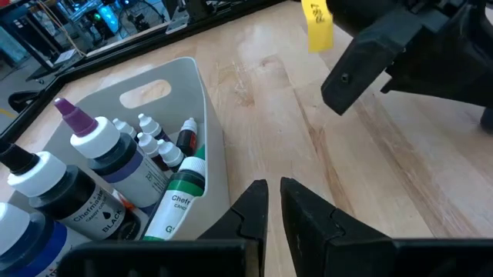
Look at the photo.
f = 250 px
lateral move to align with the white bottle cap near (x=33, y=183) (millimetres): left 139
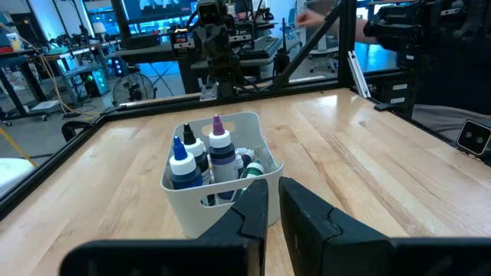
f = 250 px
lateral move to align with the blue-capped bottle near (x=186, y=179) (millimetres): left 76
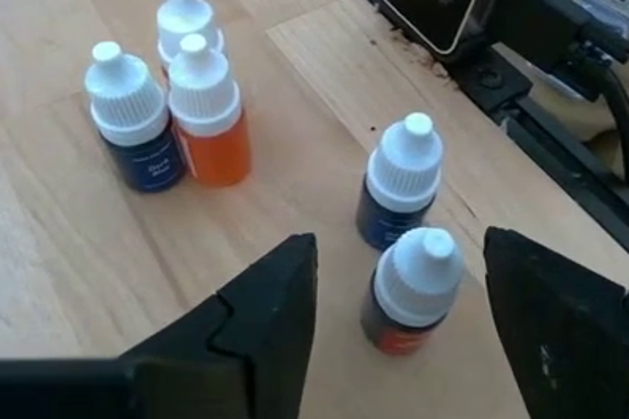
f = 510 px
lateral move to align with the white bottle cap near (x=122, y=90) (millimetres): left 62
